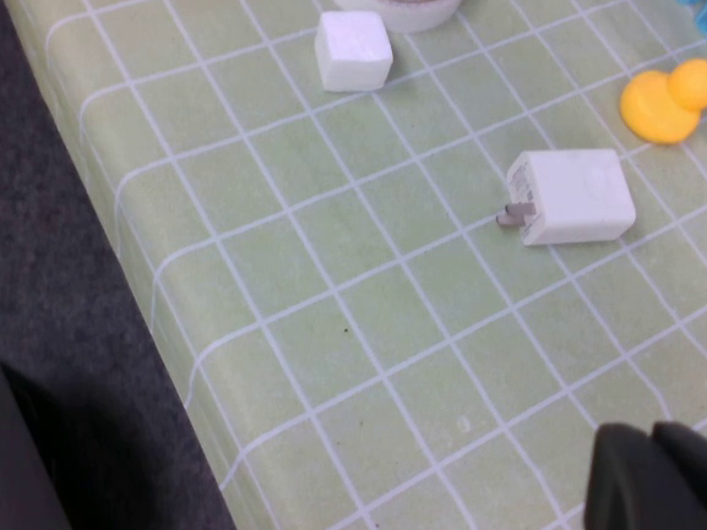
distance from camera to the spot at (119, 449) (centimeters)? 79.2 cm.
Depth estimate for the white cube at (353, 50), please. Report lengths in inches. 15.0 in.
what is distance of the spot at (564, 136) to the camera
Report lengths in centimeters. 42.2 cm.
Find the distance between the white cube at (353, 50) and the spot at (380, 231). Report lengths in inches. 3.7 in.
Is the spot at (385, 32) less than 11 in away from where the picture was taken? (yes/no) No.
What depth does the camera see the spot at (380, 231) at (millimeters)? 372 mm.
